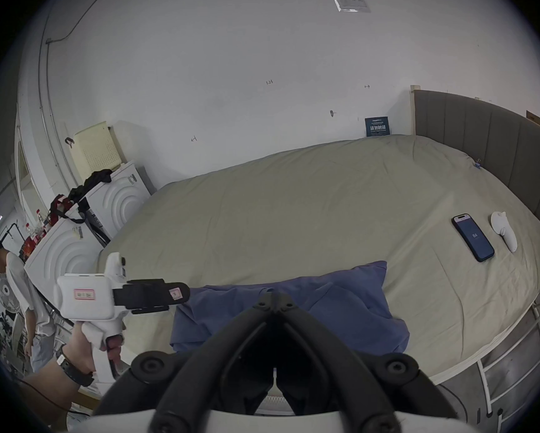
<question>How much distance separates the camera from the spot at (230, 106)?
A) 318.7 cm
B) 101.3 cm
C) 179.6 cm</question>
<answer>B)</answer>
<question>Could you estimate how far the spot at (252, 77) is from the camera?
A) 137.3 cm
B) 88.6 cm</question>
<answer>B)</answer>
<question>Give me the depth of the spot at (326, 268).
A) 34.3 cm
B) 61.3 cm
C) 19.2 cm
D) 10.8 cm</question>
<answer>A)</answer>
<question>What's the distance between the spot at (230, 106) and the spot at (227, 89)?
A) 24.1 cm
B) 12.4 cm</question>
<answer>B)</answer>
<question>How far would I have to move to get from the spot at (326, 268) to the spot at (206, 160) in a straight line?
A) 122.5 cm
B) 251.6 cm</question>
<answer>A)</answer>
